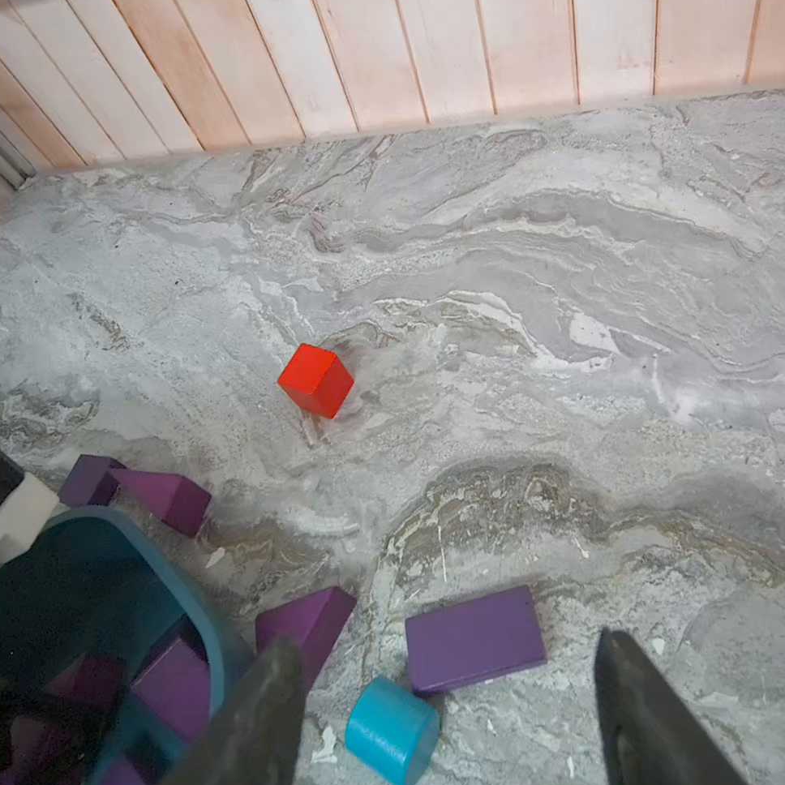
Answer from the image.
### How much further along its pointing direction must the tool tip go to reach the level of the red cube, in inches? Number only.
9.0

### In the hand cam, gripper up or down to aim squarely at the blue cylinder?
down

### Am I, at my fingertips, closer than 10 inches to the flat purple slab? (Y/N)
Y

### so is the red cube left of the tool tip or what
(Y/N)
Y

